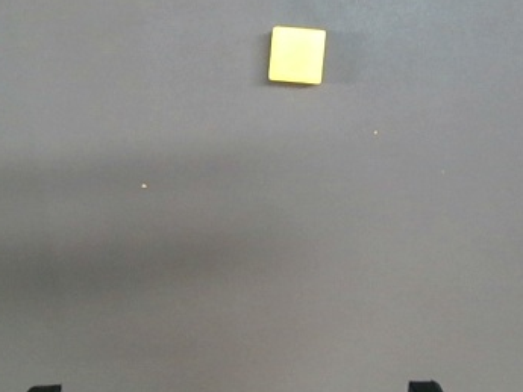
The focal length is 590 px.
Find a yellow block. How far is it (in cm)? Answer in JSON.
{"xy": [299, 53], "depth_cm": 54.3}
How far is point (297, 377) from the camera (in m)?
0.650
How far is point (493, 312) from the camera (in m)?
0.630
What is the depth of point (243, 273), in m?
0.629
